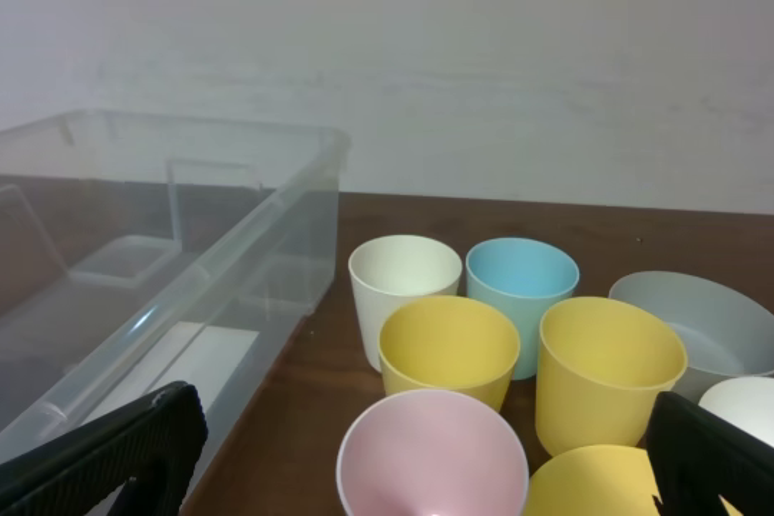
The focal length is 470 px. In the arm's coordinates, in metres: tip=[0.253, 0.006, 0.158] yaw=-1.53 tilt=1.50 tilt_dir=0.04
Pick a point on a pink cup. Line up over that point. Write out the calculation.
Pink cup: at (430, 459)
Spot straight below the gripper: below the image
Error right in the image ≈ 0.004 m
Error up in the image ≈ 0.087 m
Image right, in the arm's axes = (cos(yaw), sin(yaw)) = (cos(-1.53), sin(-1.53)) = (0.041, -0.999)
Image up, in the arm's axes = (-sin(yaw), cos(yaw)) = (0.999, 0.041)
Move = error right × image right + error up × image up = 0.004 × (0.041, -0.999) + 0.087 × (0.999, 0.041) = (0.087, 0.000) m
Goal = tip + move = (0.253, 0.006) + (0.087, 0.000) = (0.340, 0.006) m
Distance to move = √(0.087² + 0.000²) = 0.087 m
Lined up before moving (within 0.02 m)? 0.087 ≥ 0.02, so no
